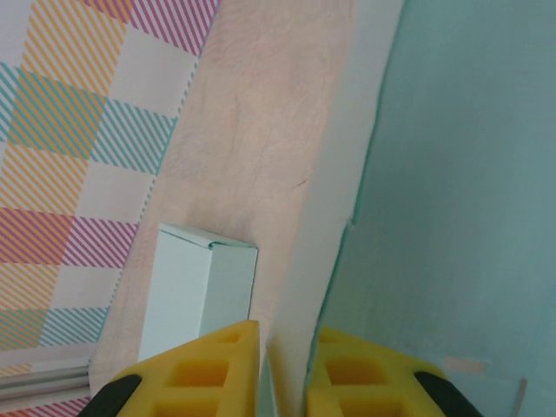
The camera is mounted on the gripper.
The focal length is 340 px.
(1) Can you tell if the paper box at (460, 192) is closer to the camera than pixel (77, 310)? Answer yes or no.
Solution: Yes
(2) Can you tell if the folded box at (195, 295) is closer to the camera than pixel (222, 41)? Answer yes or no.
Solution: Yes
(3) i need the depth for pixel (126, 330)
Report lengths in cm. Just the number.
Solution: 46.8
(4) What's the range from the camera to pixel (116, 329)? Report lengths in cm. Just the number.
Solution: 50.1
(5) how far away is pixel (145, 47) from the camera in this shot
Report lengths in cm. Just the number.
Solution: 40.6
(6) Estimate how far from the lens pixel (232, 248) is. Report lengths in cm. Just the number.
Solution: 25.1
